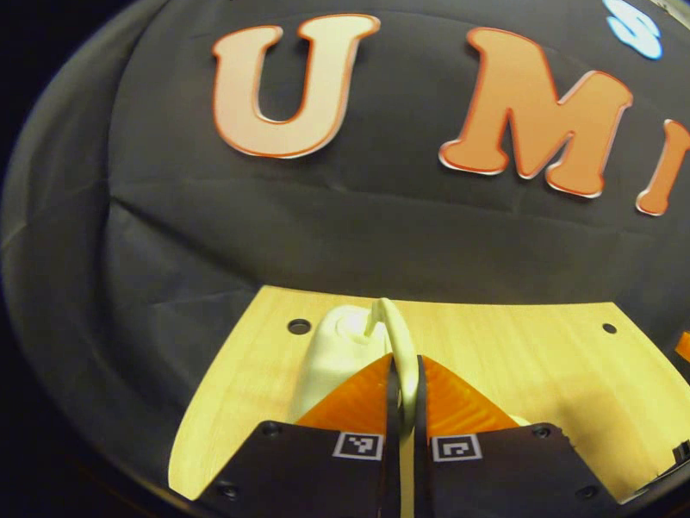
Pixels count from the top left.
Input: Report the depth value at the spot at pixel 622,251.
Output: Roughly 44.4 centimeters.
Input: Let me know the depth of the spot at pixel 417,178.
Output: I'd say 46.0 centimeters.
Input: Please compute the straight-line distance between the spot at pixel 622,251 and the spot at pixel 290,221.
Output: It comes to 83.9 centimeters.
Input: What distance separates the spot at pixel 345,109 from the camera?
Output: Somewhere near 40.1 centimeters.
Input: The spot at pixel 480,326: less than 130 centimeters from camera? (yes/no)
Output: yes
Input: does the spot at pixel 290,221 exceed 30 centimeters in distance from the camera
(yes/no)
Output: yes
